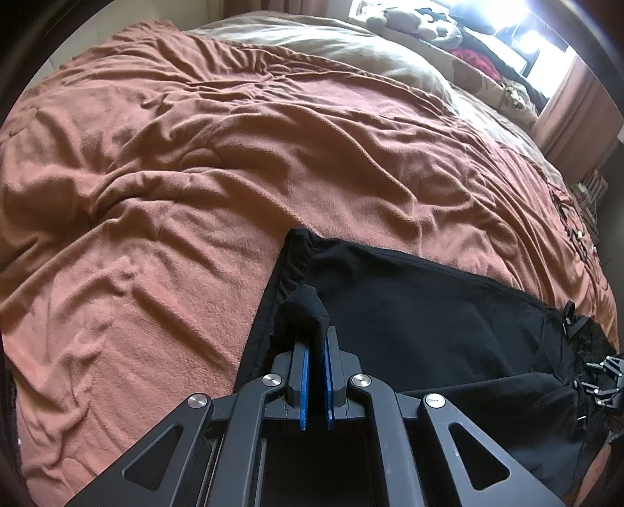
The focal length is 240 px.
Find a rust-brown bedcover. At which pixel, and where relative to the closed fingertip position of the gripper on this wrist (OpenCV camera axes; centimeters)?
[195, 176], offset (-11.6, -12.6, 7.3)

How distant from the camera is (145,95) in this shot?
0.674ft

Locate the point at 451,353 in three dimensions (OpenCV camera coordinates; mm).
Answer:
(115, 70, 168)

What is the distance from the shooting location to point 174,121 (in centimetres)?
21.0

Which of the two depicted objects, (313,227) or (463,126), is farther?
(463,126)

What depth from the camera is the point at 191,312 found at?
15.4 centimetres

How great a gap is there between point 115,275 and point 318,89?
1.411 ft

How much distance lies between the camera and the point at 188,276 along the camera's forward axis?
16.7 centimetres

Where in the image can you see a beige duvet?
(351, 50)

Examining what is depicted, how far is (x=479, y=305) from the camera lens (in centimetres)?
19.8

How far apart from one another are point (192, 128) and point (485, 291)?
0.37m

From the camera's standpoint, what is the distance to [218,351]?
14.4cm

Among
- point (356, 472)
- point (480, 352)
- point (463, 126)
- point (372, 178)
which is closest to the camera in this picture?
point (356, 472)

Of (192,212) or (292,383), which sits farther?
(192,212)

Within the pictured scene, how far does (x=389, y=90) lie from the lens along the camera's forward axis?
1.273 feet

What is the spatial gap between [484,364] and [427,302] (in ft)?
0.28

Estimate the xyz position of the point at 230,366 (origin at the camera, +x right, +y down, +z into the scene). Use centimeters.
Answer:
(-5.5, 6.4, 14.2)

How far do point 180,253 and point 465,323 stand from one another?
0.839 ft

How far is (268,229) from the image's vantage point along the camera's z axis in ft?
0.64
